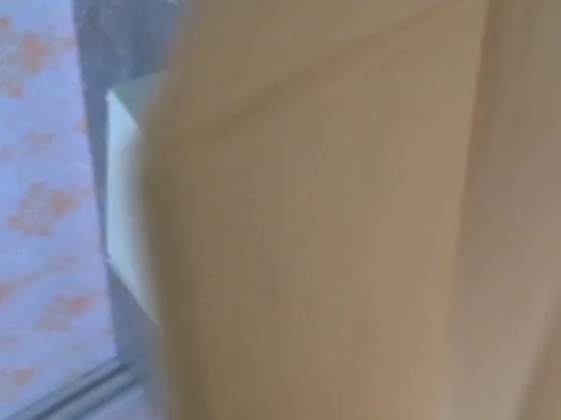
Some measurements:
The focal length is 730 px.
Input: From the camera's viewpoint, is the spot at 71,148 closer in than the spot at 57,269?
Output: Yes.
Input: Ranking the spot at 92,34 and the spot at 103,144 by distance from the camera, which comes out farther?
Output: The spot at 103,144.
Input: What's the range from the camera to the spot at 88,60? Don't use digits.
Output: Forty-seven centimetres.
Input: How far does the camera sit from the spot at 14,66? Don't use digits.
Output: Forty-seven centimetres.
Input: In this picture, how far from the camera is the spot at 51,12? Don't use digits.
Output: Forty-six centimetres.
